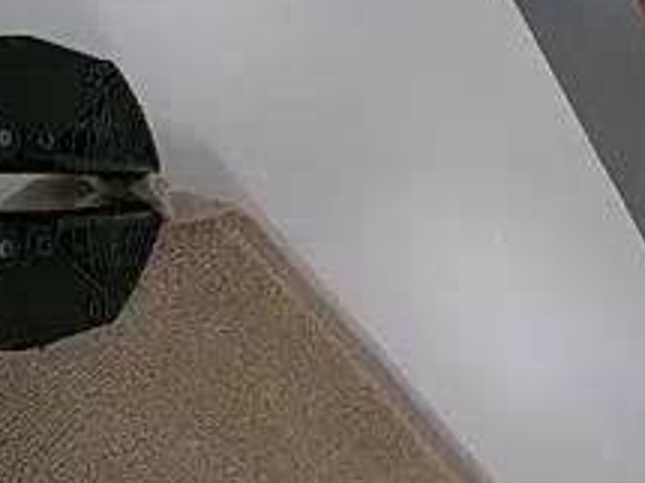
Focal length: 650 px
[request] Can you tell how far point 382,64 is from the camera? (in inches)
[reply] Depth: 11.2 in.
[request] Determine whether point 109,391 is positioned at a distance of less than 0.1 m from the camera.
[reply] no
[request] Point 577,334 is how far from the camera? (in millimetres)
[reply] 349 mm.
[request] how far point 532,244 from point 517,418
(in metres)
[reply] The distance is about 0.088 m.
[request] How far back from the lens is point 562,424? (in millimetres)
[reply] 340 mm.
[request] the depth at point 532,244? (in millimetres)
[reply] I'd estimate 332 mm.
